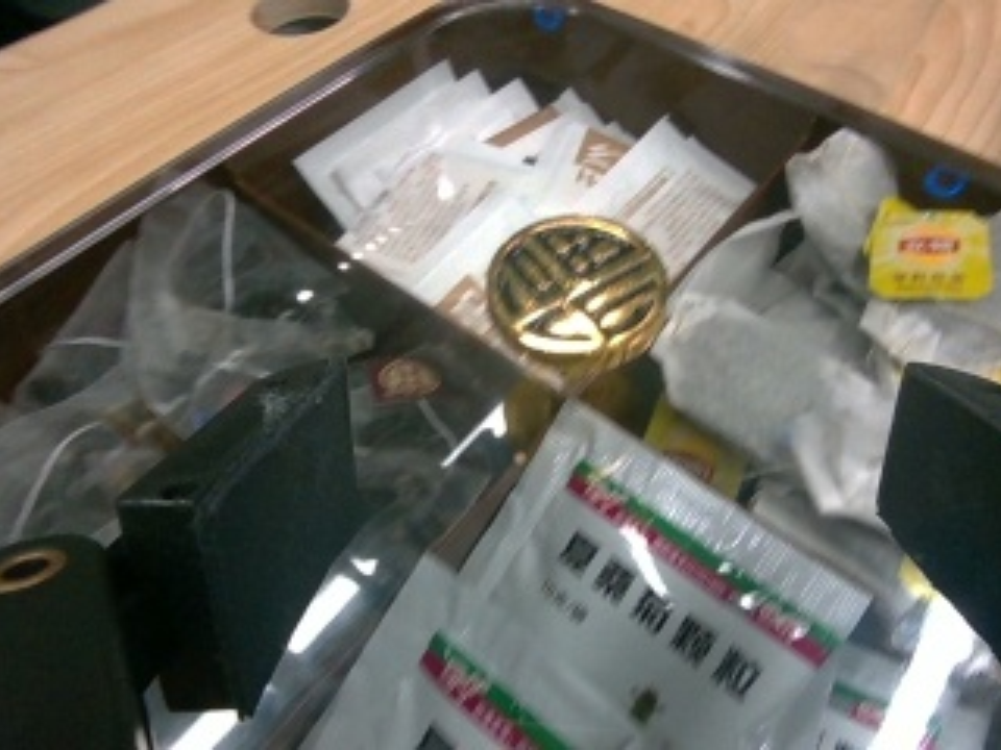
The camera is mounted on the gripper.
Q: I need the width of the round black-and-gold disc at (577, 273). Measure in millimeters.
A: approximately 31 mm
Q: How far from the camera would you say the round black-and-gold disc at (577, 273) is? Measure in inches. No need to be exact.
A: approximately 5 in
